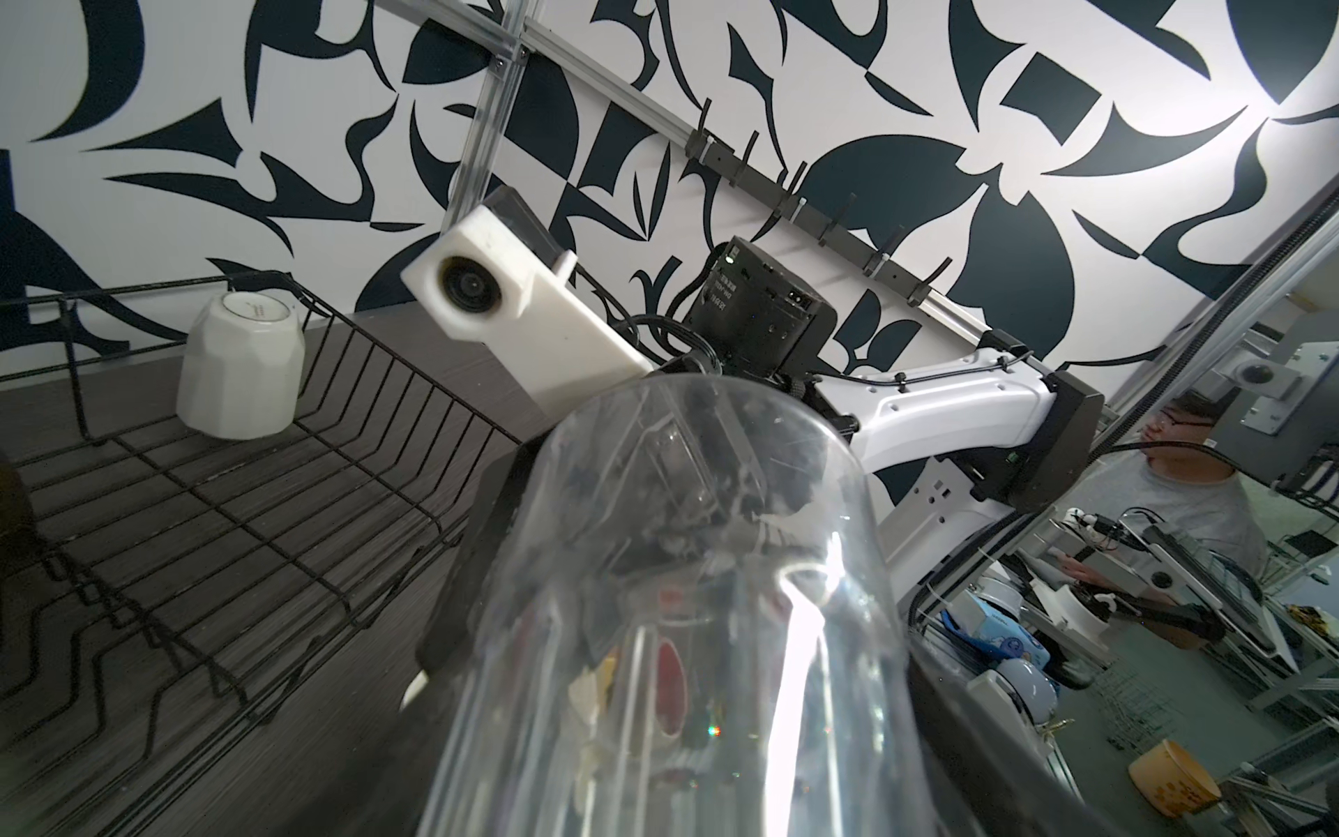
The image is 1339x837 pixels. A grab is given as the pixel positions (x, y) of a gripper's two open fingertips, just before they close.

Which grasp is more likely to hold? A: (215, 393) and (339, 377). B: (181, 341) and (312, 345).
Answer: B

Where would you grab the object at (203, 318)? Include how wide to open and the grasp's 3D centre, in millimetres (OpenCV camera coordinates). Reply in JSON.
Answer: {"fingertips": [[180, 328], [311, 355]], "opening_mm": 88, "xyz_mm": [-395, -49, 420]}

